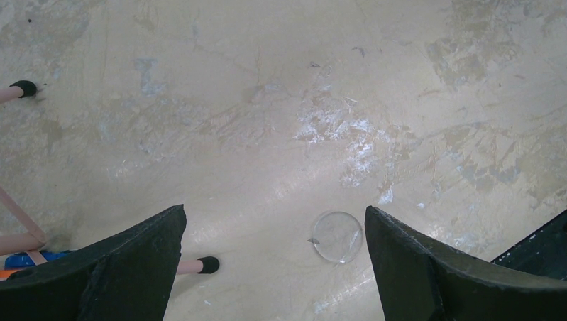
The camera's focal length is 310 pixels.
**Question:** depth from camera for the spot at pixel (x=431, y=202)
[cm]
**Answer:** 39.8 centimetres, roughly.

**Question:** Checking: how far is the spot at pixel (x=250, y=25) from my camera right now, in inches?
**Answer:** It's about 16.9 inches away.

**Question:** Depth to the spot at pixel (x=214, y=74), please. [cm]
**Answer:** Looks like 41.5 centimetres.

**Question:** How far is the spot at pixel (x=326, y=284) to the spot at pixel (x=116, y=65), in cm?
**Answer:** About 39.5 centimetres, straight-line.

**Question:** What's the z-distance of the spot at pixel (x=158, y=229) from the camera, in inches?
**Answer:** The camera is 4.6 inches from the spot at pixel (x=158, y=229).

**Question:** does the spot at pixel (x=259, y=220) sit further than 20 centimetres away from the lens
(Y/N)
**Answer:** Y

